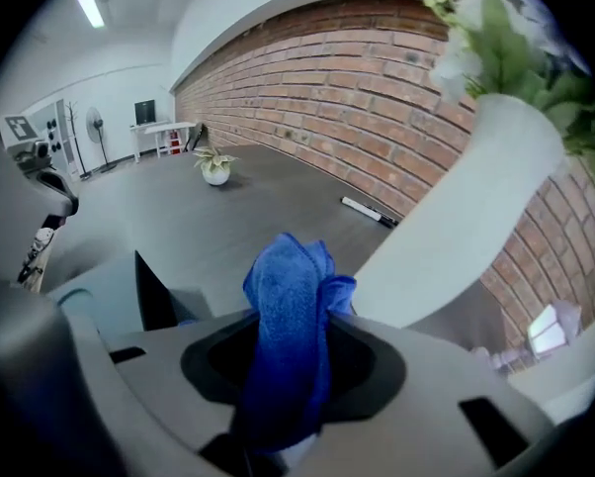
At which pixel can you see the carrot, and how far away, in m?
I can't see the carrot here.

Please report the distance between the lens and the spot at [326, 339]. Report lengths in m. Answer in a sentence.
Judging by eye, the spot at [326, 339] is 0.074 meters from the camera.

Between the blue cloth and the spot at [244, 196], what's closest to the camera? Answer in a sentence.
The nearer to the camera, of the blue cloth and the spot at [244, 196], is the blue cloth.

